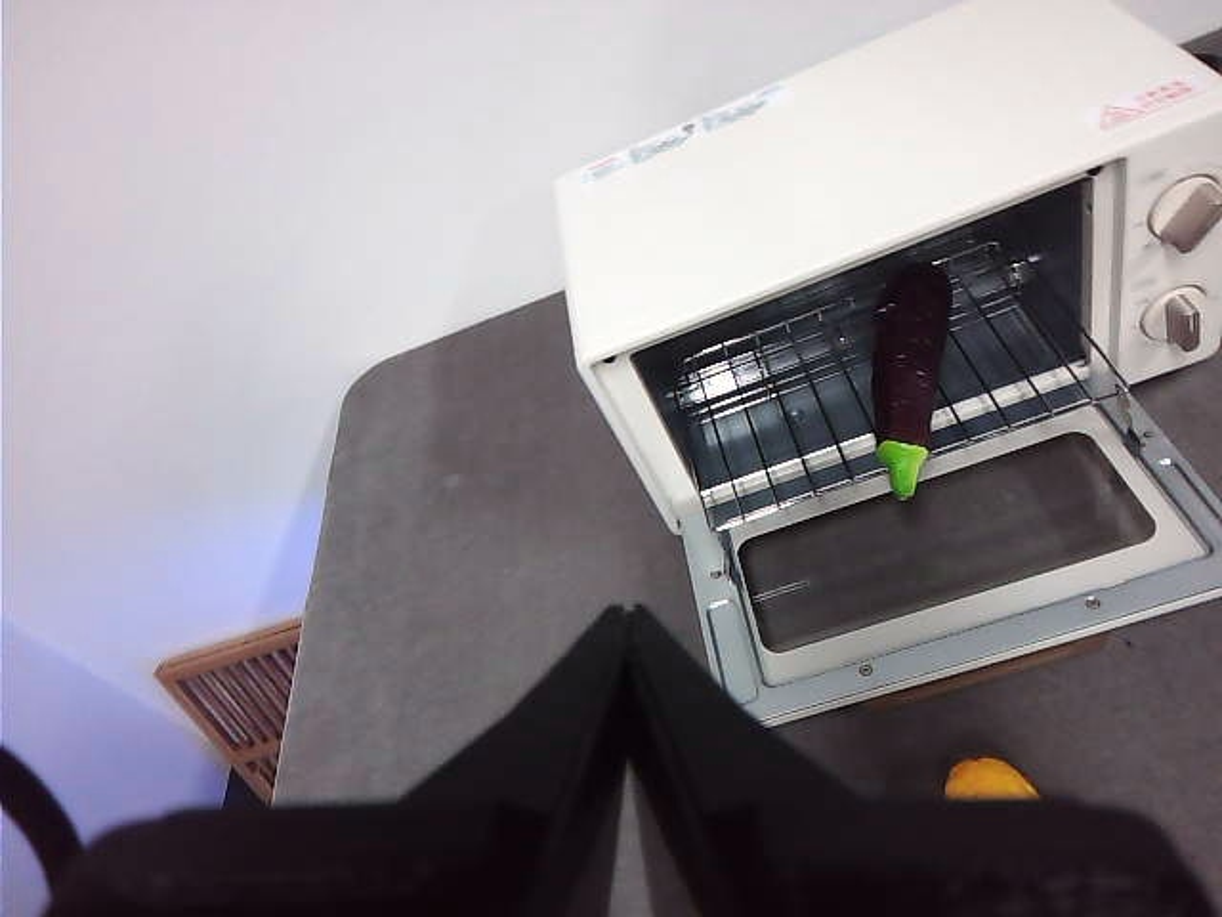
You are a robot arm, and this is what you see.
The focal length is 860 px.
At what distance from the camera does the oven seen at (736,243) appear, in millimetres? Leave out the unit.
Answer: 491
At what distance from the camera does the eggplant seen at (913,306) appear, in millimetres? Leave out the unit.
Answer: 527
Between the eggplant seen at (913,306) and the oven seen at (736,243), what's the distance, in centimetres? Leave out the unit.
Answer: 12.1
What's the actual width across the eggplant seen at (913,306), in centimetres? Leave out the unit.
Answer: 3.6
